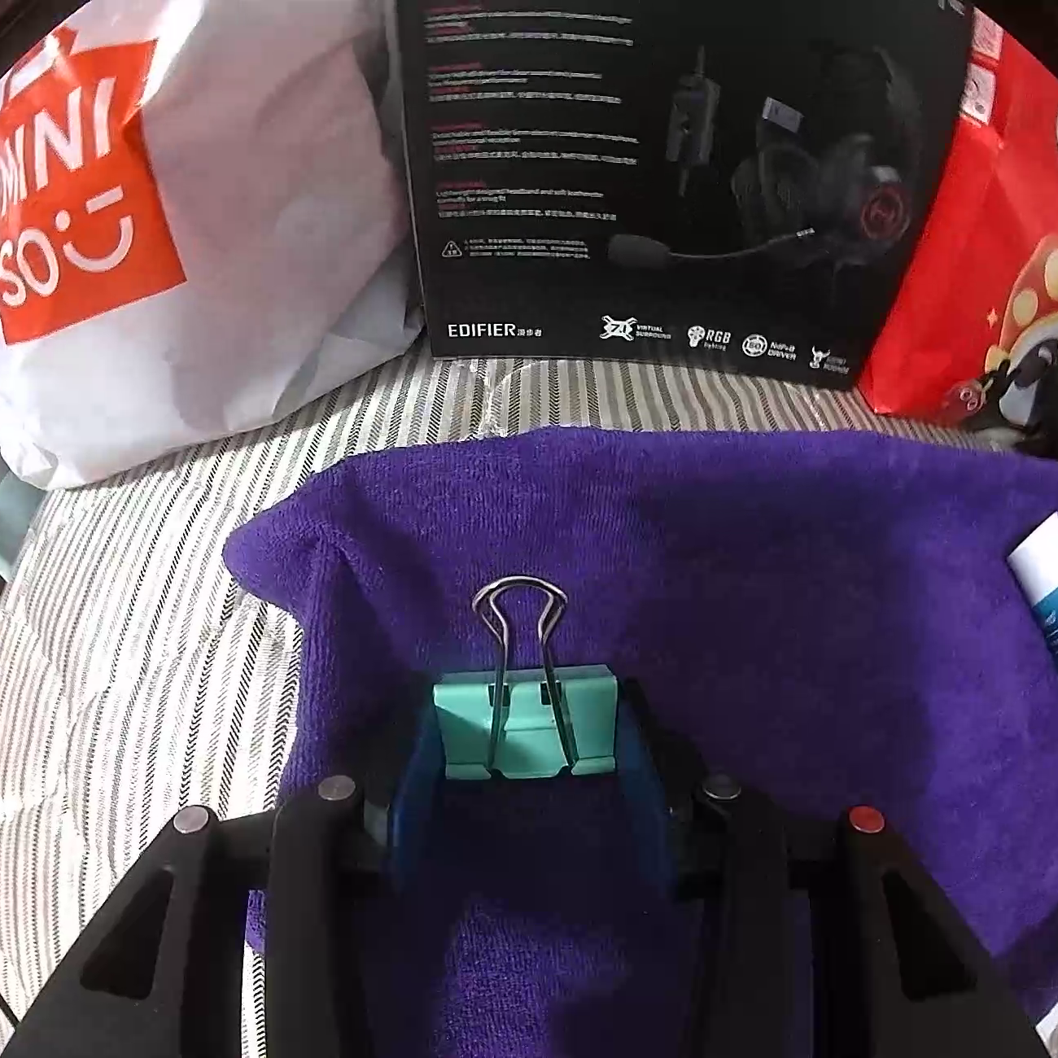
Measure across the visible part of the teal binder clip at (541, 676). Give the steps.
Physical span ≈ 4.1 cm
Endpoints: (441, 678), (614, 676)
Apparent span = √((614 - 441)² + (678 - 676)²) = 173 px
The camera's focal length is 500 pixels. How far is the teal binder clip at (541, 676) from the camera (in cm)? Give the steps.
Distance = focal length · physical span / apparent span = 500 · 4.1 / 173 = 11.8 cm
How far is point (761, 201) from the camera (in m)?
0.134
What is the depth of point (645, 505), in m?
0.138
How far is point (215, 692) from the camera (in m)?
0.132
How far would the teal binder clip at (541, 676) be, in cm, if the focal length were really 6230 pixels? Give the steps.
Distance = focal length · physical span / apparent span = 6230 · 4.1 / 173 = 147.6 cm
